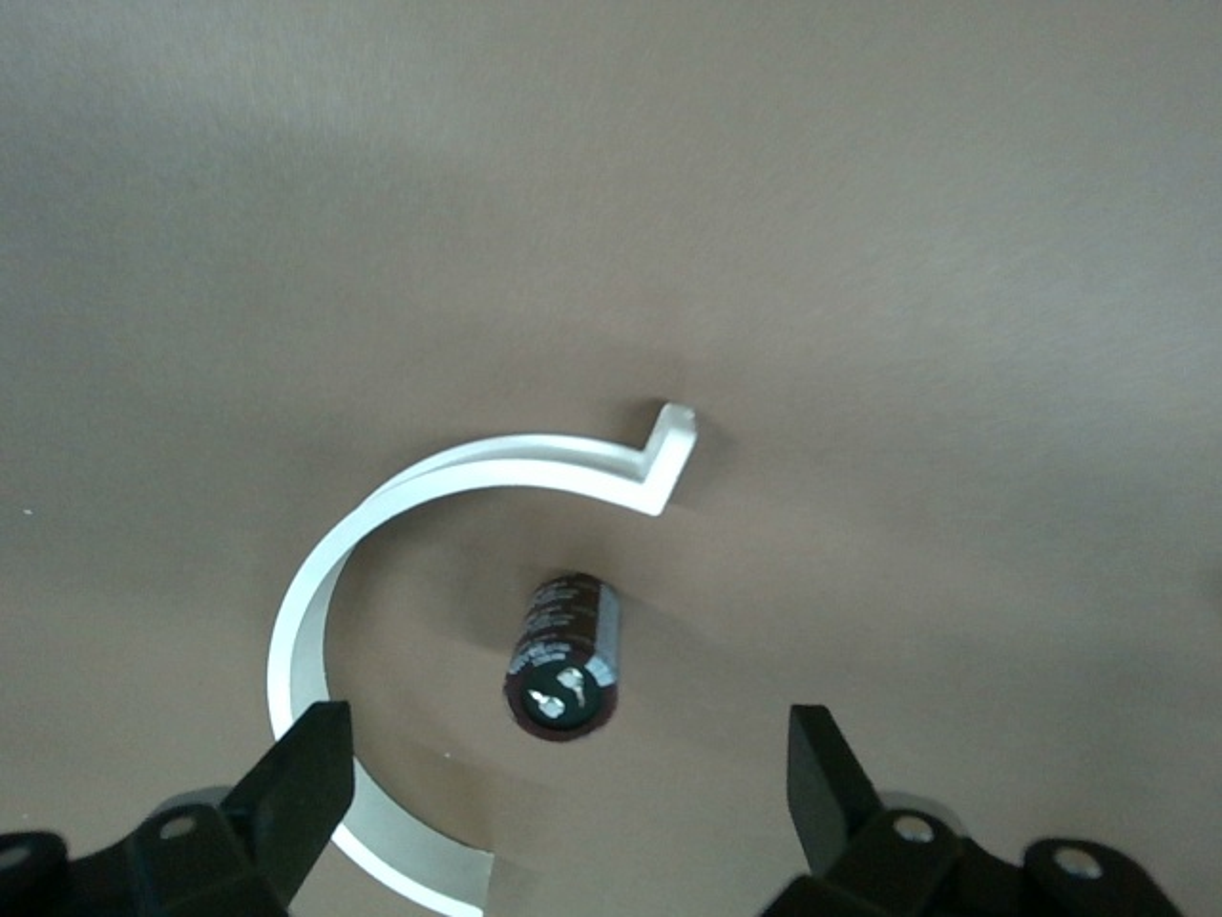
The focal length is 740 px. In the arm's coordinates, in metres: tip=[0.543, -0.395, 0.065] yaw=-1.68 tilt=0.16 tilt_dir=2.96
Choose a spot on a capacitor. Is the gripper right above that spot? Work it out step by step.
Capacitor: pixel (564, 658)
Where the gripper would land: (577, 690)
Error right in the image: about -0.003 m
Error up in the image: about 0.009 m
Image right, in the arm's axes = (cos(yaw), sin(yaw)) = (cos(-1.68), sin(-1.68)) = (-0.109, -0.994)
Image up, in the arm's axes = (-sin(yaw), cos(yaw)) = (0.994, -0.109)
Move = error right * image right + error up * image up = -0.003 * (-0.109, -0.994) + 0.009 * (0.994, -0.109) = (0.009, 0.002) m
Target = tip + move = (0.543, -0.395) + (0.009, 0.002) = (0.552, -0.393) m
Length of the move = sqrt(0.009^2 + 0.002^2) = 0.009 m
Lined up (within 0.02 m)? 0.009 < 0.02, so yes
